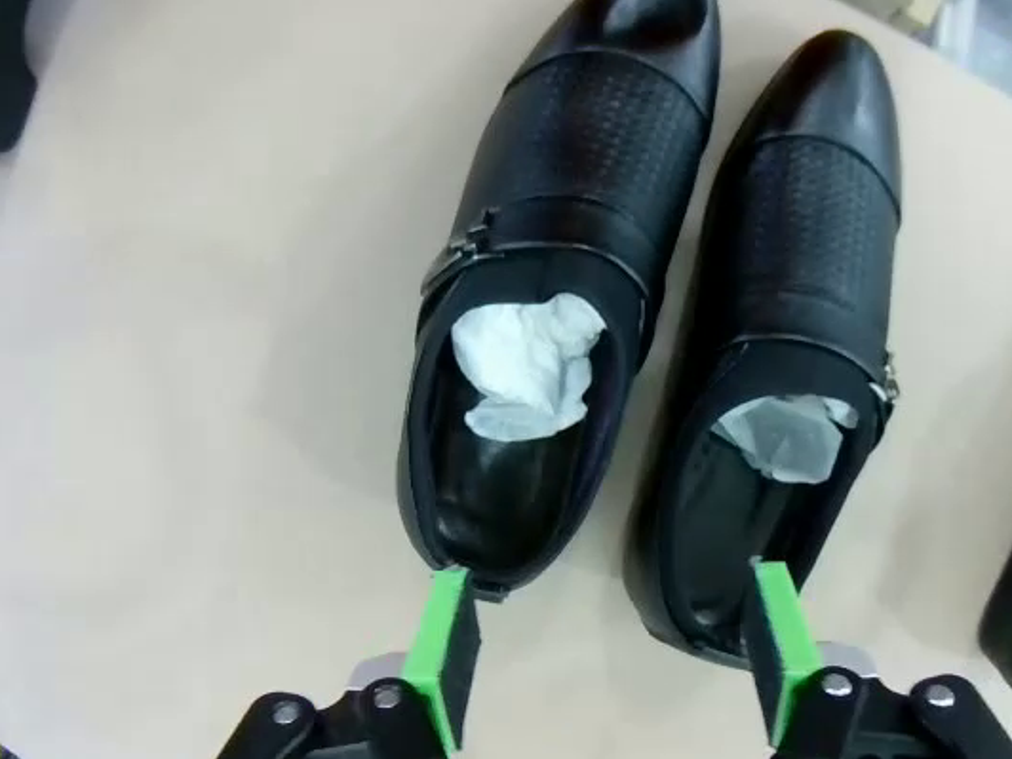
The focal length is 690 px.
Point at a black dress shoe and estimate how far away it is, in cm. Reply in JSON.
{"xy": [592, 141], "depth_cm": 23.1}
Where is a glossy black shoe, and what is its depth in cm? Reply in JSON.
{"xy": [790, 291], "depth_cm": 23.0}
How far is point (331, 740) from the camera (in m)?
0.088
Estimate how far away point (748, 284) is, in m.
0.239
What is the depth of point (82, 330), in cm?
27.9
